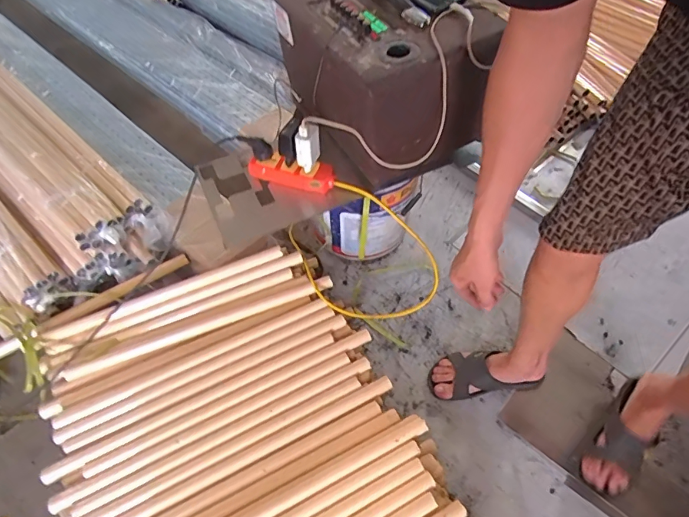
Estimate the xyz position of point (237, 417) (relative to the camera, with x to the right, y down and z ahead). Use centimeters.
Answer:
(-20.2, 30.2, 86.0)

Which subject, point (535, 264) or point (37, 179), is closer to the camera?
point (535, 264)

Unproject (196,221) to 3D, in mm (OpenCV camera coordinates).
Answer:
(-356, -89, 1096)

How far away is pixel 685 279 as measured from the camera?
1088mm

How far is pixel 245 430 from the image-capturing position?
845 mm

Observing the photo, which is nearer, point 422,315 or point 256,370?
point 256,370

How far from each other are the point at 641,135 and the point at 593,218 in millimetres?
109

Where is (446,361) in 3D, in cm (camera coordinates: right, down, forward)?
(22.3, 22.6, 99.1)

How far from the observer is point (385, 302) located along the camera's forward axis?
109.7cm

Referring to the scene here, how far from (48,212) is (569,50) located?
1053mm

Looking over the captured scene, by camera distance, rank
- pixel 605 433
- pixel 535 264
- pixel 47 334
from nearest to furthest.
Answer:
1. pixel 535 264
2. pixel 605 433
3. pixel 47 334

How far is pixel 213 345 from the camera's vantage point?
0.96 meters

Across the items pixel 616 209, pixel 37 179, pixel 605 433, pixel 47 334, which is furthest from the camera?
pixel 37 179

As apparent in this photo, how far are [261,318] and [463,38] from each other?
0.66 m

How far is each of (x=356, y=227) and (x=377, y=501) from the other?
0.55 metres

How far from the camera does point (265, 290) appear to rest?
3.328ft

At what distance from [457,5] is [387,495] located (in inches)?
32.29

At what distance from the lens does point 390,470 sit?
0.78 m

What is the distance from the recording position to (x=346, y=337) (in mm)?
955

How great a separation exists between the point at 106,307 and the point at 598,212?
969mm

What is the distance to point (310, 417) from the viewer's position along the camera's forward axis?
859mm

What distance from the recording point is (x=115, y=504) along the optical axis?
2.589ft

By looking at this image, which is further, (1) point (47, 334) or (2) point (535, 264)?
(1) point (47, 334)
